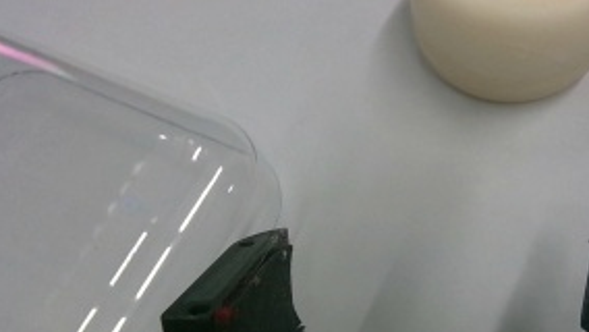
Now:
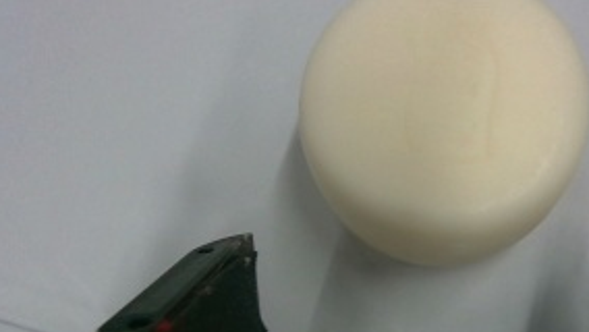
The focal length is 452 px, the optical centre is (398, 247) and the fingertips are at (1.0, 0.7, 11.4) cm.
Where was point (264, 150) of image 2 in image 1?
[372, 12]
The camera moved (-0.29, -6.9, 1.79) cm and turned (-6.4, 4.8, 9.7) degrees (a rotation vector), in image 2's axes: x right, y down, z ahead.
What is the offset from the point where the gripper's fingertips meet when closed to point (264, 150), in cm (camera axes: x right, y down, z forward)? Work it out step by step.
Same point in image 1: (372, 12)
Lens distortion: small
Corrected for the turn = (372, 12) rotated by (6.4, -4.8, -9.7) degrees = (284, -48)
Disparity in y = -48 - 150 = -198 px
Pixels from centre = -48 - 247 = -295 px
Depth = (focal length · move down - pixels from centre · move ahead) / disparity = (452 · (-6.9) - (-295) · 1.79) / (-198) = (-3118.8 - (-528.05)) / (-198) = -2590.75 / (-198) = 13.1 cm
Right of the camera = (x - centre x) · depth / focal length = (264 - 398) · 13.1 / 452 = -3.9 cm
Down from the camera = (y - centre y) · depth / focal length = (150 - 247) · 13.1 / 452 = -2.8 cm
Offset = (right, down, depth) - fingertips = (-3.9, -2.8, 13.1) - (1.0, 0.7, 11.4) = (-4.9, -3.5, 1.7) cm
Would closing now pinch that exact spot? no
